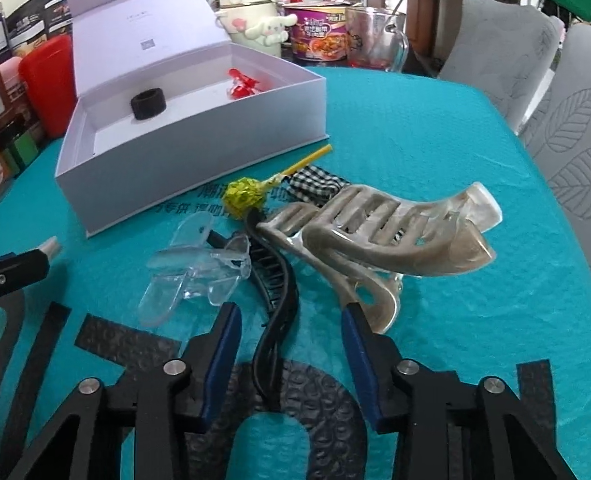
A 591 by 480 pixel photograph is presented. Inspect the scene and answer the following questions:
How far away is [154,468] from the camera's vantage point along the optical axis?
0.04 m

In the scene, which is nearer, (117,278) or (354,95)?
(117,278)

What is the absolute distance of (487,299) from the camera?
0.14 meters

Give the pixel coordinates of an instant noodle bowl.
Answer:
(322, 33)

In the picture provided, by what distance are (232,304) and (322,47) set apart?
19.00 inches

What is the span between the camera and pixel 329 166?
226 millimetres

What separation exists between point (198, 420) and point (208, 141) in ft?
0.60

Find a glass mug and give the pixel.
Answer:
(378, 37)

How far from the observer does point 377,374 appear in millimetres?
77

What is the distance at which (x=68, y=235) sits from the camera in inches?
7.52

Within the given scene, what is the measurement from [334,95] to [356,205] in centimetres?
24.1

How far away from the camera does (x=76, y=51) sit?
0.28 meters

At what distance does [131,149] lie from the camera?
0.559 feet

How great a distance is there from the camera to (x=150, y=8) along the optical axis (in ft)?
1.04

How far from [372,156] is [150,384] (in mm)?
221

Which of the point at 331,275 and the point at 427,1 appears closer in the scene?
the point at 331,275

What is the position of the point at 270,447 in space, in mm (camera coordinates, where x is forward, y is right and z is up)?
(104, -10, -89)

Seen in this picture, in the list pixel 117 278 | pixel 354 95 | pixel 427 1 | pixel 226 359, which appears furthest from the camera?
pixel 427 1

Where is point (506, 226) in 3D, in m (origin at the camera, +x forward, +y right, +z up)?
(0.171, 0.148, 0.009)
